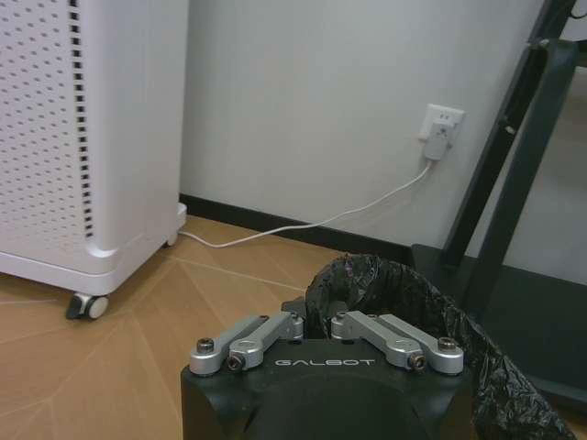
Operator: Give the depth of pixel (293, 67) relative to the camera.
[a] 44 centimeters
[b] 88 centimeters
[c] 176 centimeters
[d] 355 centimeters
Robot: b
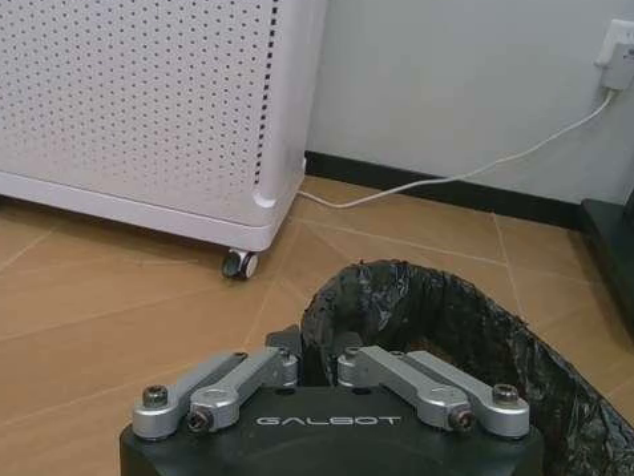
Operator: Give the depth of pixel (515, 140) relative to the camera.
[a] 80 centimeters
[b] 115 centimeters
Robot: b
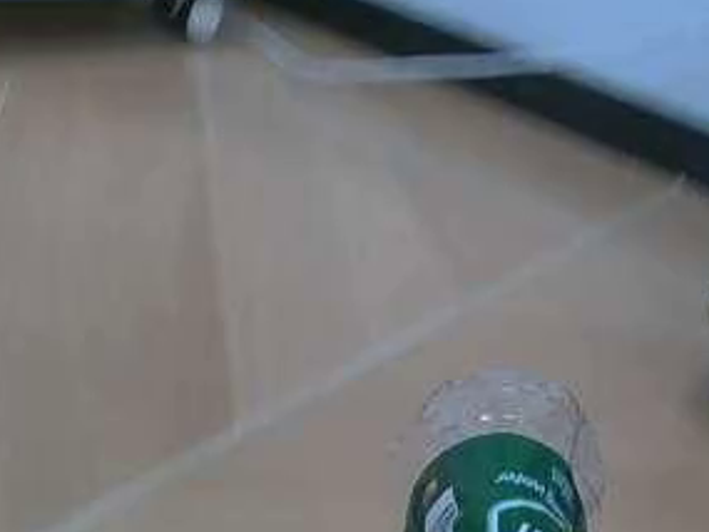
Operator: Give the depth of pixel (633, 63) relative to the camera.
[a] 705 centimeters
[b] 361 centimeters
[c] 184 centimeters
[d] 94 centimeters
Robot: d
